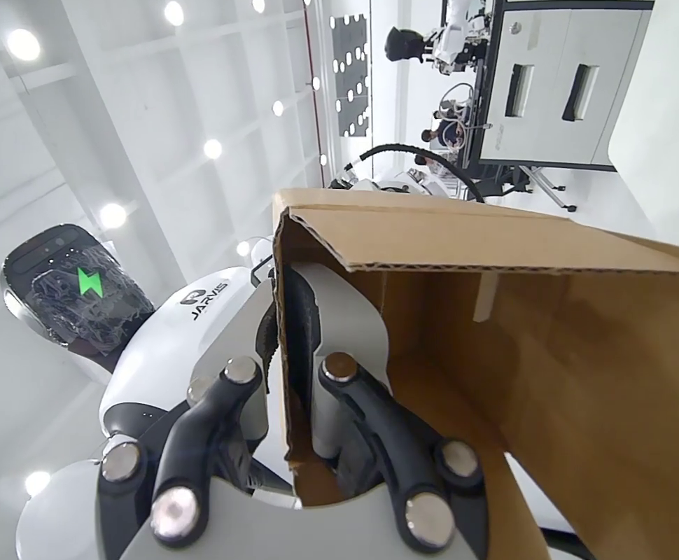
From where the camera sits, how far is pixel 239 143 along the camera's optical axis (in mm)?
5536

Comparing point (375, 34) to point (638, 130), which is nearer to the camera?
point (638, 130)

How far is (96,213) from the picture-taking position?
3.530 meters

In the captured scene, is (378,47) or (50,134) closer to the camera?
(50,134)

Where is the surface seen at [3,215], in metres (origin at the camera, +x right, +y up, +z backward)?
(-2.742, 0.533, -2.470)

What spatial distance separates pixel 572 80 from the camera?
78.6 cm

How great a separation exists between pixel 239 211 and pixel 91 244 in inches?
215.72

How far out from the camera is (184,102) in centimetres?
441.4

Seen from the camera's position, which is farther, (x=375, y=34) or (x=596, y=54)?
(x=375, y=34)

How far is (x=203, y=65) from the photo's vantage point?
4658mm

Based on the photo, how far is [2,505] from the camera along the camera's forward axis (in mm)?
2852

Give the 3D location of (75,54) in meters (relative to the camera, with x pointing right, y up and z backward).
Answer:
(-2.577, 2.215, -3.007)

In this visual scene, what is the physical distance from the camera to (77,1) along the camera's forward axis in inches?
114.08

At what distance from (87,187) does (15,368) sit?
1974 mm

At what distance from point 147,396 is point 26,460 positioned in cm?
444.2

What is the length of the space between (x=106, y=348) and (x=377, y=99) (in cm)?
800.9

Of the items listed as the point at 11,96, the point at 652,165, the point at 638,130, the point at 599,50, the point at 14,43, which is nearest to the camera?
the point at 652,165

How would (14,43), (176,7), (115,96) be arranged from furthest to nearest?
(176,7) → (115,96) → (14,43)

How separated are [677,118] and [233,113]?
589.4 centimetres

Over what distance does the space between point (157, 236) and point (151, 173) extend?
2.470 feet

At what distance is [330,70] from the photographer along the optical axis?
735.0cm

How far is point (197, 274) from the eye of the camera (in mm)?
4954

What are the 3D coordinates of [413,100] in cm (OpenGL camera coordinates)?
(151.8, 369.2, -704.6)
